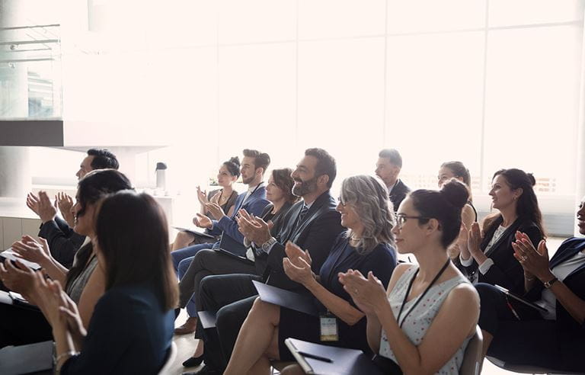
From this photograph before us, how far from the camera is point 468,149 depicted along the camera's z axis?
916cm

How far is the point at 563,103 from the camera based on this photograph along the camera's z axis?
854 cm

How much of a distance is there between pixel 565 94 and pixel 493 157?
1.42 meters

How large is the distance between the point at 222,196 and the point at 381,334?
3188 mm

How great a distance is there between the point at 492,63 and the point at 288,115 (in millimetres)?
3605

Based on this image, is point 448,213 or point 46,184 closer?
point 448,213

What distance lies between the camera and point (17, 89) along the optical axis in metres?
6.82

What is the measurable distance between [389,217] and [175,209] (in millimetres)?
4765

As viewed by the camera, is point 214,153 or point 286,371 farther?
point 214,153

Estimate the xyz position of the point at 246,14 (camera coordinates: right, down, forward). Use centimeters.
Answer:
(-85, -320, 1018)

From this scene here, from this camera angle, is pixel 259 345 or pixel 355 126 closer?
pixel 259 345

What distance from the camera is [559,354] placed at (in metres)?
2.36

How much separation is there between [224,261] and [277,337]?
1.18 metres

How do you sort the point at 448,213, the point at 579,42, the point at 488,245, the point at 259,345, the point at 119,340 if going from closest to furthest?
the point at 119,340 < the point at 448,213 < the point at 259,345 < the point at 488,245 < the point at 579,42

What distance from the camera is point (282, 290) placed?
8.65 ft

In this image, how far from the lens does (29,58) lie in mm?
6750

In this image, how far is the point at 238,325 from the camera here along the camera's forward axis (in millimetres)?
2729

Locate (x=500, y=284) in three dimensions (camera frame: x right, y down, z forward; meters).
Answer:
(1.07, 0.50, 2.82)

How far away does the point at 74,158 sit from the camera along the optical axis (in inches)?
469

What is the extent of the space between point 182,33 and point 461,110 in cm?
544

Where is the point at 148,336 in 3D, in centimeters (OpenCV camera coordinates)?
(-41, 42, 154)

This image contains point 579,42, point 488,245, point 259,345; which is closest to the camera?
point 259,345

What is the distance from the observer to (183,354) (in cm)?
352
